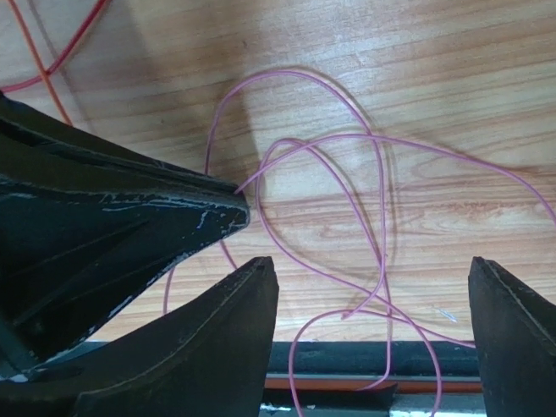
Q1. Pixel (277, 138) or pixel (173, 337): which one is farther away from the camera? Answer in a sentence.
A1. Pixel (277, 138) is deeper.

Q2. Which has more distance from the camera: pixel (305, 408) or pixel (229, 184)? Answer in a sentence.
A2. Pixel (305, 408) is deeper.

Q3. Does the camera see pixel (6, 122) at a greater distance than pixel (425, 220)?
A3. no

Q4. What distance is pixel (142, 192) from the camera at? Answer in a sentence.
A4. Pixel (142, 192) sits about 16.4 centimeters away.

